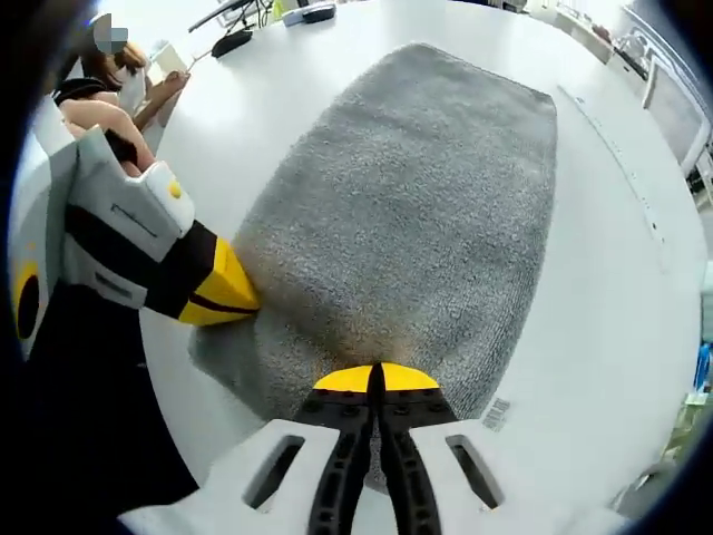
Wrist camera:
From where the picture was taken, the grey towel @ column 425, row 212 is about 5 inches away.
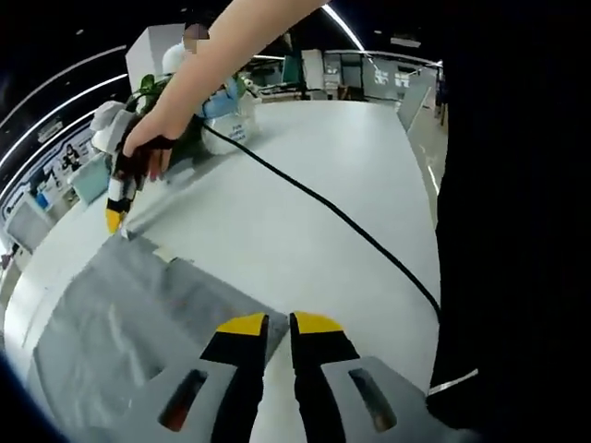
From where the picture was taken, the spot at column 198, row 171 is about 15 inches away.
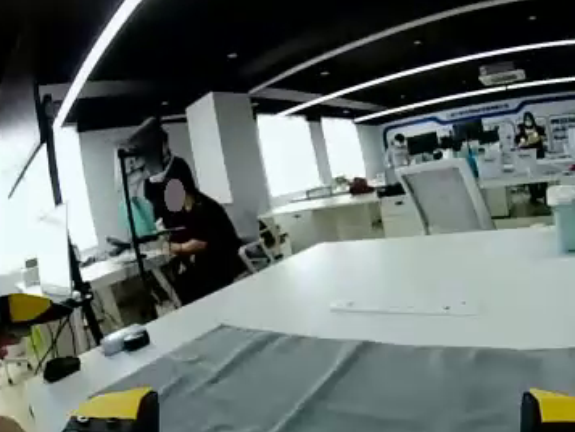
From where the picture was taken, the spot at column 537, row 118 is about 190 inches away.
